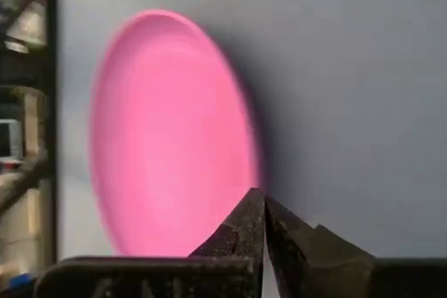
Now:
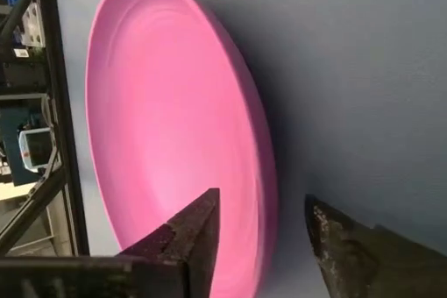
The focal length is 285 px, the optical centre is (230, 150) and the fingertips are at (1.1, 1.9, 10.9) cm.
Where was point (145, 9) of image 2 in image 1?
[161, 38]
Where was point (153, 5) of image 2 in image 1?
[169, 36]
